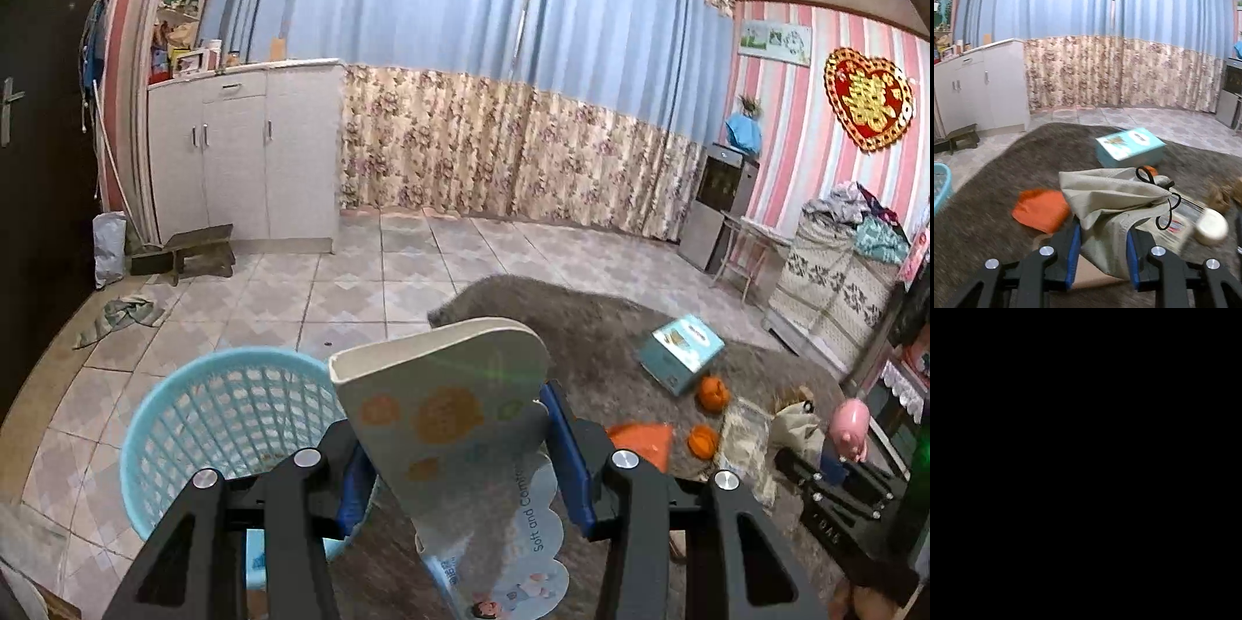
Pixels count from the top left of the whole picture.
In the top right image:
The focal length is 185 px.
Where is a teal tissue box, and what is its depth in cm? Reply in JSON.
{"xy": [1129, 147], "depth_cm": 32.0}
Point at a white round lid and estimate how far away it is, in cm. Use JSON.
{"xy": [1211, 226], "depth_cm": 21.7}
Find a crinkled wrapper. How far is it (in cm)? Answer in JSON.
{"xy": [1178, 226], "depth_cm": 19.6}
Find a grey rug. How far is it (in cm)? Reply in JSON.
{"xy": [981, 220], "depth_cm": 23.1}
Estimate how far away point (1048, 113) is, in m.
2.122
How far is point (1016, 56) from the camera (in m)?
1.268
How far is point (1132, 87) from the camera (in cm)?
224.7
